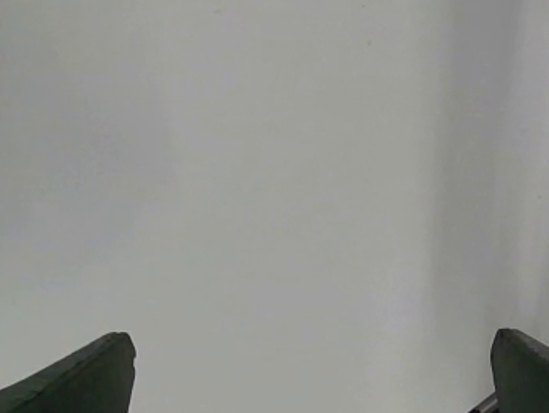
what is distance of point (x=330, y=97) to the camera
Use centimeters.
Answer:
29.7 cm
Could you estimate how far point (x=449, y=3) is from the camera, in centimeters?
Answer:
34.3 cm
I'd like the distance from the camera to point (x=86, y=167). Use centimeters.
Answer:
22.5 cm
